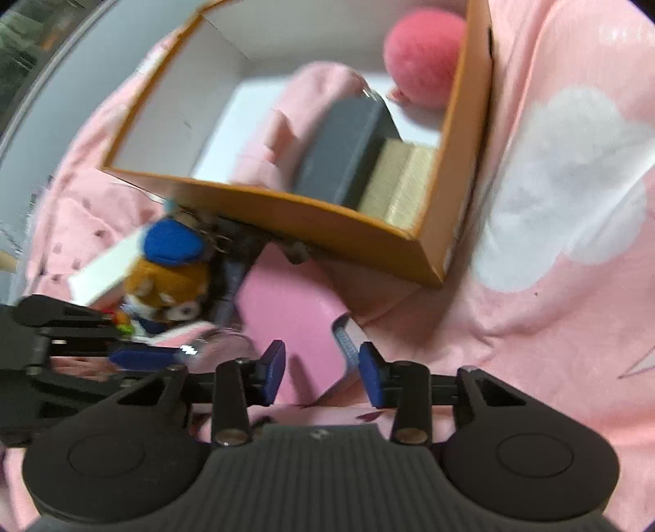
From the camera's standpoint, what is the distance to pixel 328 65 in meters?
0.17

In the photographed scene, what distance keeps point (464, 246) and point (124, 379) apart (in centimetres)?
21.8

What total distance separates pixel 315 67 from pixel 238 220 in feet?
0.42

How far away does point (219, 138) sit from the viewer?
0.32 meters

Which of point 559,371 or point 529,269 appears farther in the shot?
point 529,269

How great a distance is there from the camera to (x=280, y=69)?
302 millimetres

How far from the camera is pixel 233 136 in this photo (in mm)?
309

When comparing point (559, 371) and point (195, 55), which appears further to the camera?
point (195, 55)

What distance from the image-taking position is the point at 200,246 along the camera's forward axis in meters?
0.21

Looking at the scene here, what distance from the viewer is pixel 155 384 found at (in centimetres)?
7.9

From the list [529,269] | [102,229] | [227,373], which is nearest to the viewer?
[227,373]

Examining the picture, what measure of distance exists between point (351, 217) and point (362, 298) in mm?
115

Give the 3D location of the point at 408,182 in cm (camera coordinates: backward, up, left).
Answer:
(-14.9, 4.7, -4.4)

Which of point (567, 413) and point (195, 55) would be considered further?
point (195, 55)

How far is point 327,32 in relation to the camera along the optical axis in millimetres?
237

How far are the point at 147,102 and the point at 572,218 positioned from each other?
0.36 m

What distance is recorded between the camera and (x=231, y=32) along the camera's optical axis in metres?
0.27

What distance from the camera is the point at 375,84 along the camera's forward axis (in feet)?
0.78

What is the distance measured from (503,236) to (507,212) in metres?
0.01

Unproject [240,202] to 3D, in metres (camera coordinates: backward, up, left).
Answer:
(-0.154, 0.038, 0.043)

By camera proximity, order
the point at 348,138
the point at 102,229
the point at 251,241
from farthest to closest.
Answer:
the point at 102,229 > the point at 251,241 > the point at 348,138

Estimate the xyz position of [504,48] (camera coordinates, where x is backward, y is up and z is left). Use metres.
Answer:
(-0.150, 0.168, -0.136)

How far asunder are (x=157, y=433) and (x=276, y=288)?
152 mm
